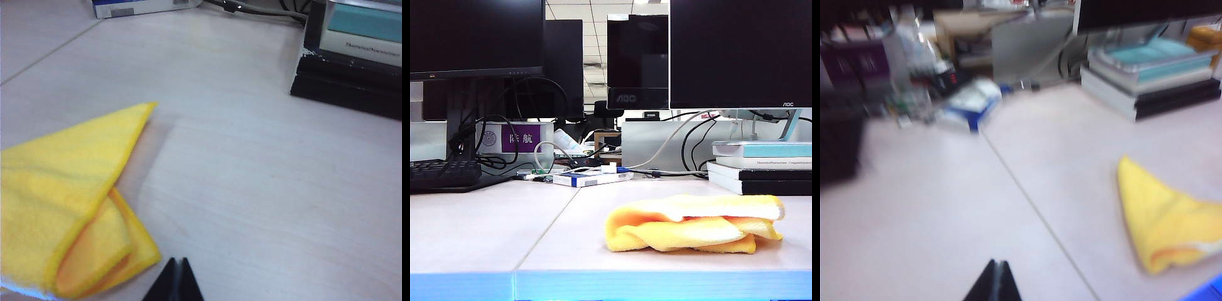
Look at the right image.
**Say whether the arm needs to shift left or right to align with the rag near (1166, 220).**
Relative to the gripper, the rag near (1166, 220) is on the right.

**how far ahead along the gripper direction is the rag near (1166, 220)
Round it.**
The gripper's remaining advance to be level with the rag near (1166, 220) is 22 cm.

